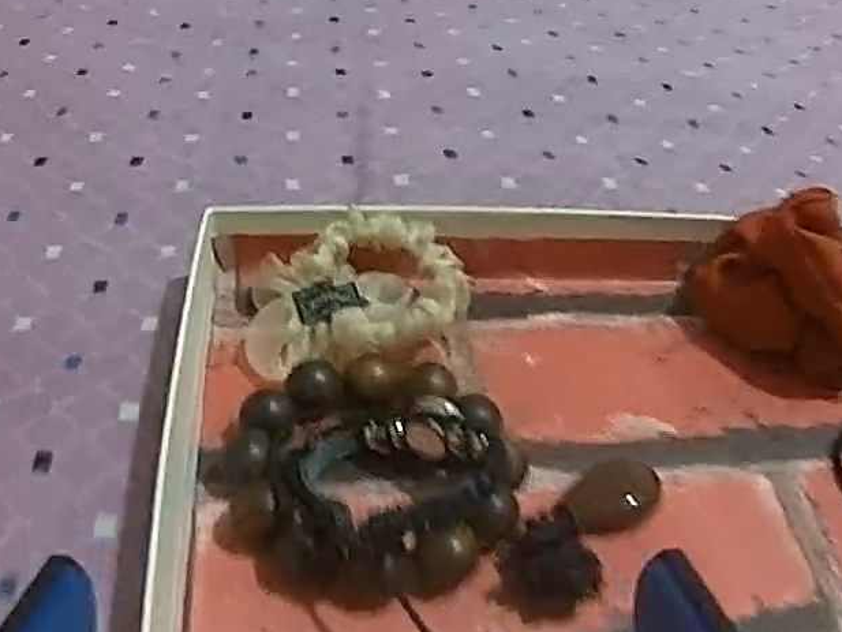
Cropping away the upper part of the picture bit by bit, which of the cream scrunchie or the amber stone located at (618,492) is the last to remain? the amber stone
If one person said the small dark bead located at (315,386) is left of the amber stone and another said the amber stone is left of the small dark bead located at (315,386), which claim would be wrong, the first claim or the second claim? the second claim
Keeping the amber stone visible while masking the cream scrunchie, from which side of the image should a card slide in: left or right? left
